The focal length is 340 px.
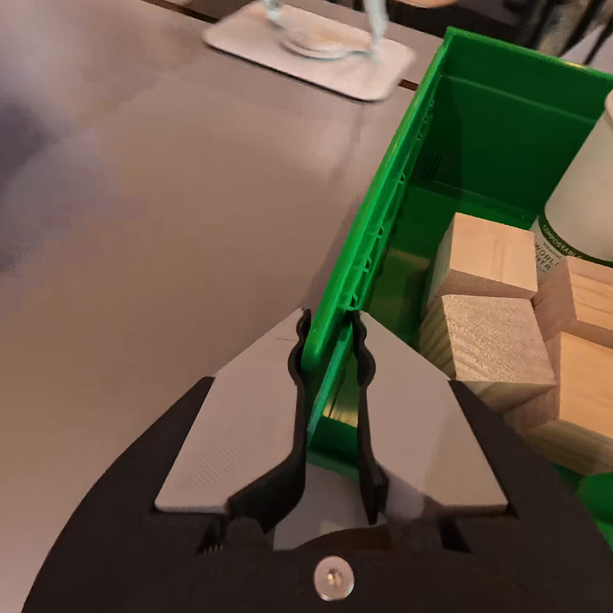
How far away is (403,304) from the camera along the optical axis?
236 millimetres

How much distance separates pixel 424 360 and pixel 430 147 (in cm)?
26.3

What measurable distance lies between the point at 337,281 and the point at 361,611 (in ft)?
0.30

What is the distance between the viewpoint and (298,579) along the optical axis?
0.04 metres

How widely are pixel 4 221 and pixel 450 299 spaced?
0.30m

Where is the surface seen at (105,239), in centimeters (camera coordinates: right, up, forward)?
(-13.9, 4.5, 25.9)

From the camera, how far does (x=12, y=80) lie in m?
0.37

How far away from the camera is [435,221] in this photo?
11.36 inches

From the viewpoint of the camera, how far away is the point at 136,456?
7.2 cm

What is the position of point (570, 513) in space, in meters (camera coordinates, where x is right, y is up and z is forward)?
(0.049, -0.038, 0.055)

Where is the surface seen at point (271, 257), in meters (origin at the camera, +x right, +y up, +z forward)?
(-0.024, 0.034, 0.259)

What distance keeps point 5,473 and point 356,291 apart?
18.9cm

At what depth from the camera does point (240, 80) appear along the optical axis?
1.324 ft

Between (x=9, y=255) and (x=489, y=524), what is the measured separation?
0.997ft

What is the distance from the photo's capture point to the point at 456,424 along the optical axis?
7.5 centimetres

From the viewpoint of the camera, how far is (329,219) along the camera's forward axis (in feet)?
0.94

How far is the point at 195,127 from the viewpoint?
346mm
